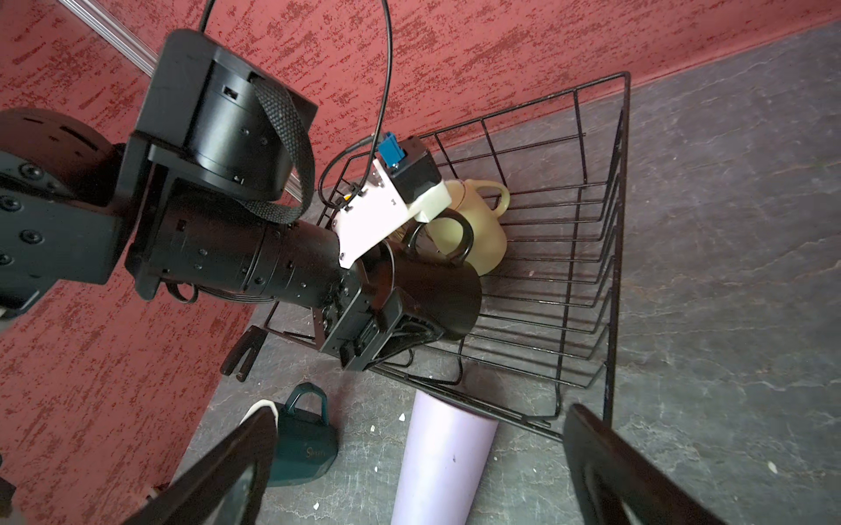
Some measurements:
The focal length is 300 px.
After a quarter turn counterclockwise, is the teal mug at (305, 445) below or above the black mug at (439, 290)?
Below.

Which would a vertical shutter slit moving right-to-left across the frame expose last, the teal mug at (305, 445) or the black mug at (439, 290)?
The teal mug.

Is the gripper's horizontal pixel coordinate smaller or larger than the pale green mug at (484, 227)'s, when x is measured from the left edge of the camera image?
Smaller.

